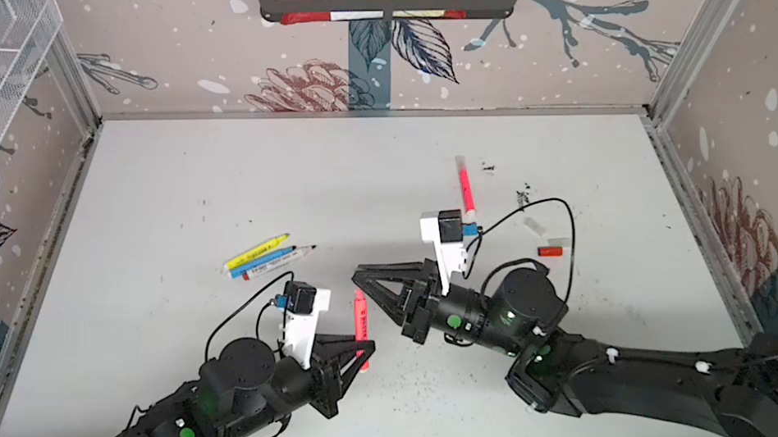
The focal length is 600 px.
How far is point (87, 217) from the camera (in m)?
1.088
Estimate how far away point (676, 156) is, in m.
1.213
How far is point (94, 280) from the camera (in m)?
0.996
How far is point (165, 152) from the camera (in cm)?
119.2
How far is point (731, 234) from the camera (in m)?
1.052
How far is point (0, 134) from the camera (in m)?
0.788
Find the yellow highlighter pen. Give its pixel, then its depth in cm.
(263, 247), 102.2 cm
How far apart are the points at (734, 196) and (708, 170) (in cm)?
9.6
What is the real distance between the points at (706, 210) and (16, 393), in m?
1.220
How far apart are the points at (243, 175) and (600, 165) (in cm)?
69.6
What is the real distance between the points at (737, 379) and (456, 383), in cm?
44.6
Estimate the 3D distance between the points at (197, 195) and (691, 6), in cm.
96.7
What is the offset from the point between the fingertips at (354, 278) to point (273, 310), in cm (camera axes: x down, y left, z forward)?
2.5, 9.1, -5.7
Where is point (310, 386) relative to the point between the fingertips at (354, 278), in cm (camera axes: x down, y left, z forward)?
11.1, 5.0, -5.3
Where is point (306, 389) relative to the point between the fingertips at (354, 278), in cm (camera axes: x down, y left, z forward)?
11.4, 5.4, -5.5
